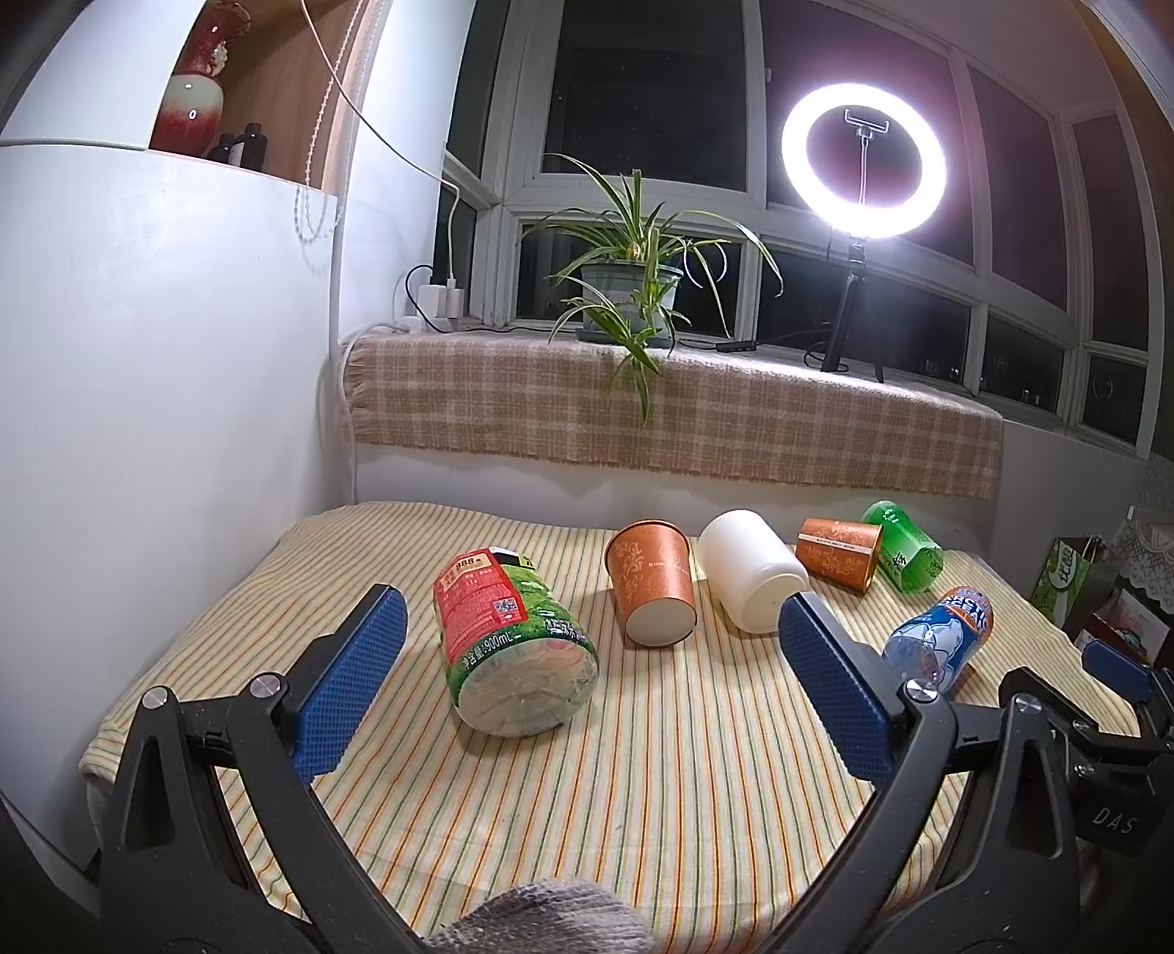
Width across the orange patterned paper cup at pixel (651, 584), please.
Answer: About 59 mm.
Of the two, the green-and-red labelled plastic bottle at pixel (511, 643) and the orange patterned paper cup at pixel (651, 584), which one is farther back?
Answer: The orange patterned paper cup.
Tell me which of the blue-and-orange labelled plastic bottle at pixel (943, 635) and the white plastic cup at pixel (750, 569) sits nearer to the lens.
Answer: The blue-and-orange labelled plastic bottle.
Length of the straight line joining the white plastic cup at pixel (750, 569) and the green-and-red labelled plastic bottle at pixel (511, 643)?
Answer: About 195 mm.
What is the distance between the camera and the yellow striped cloth-covered table at pixel (661, 778)?
Answer: About 201 mm.
how far between the orange patterned paper cup at pixel (651, 584) and the yellow striped cloth-covered table at pixel (661, 778)
Answer: About 137 mm.
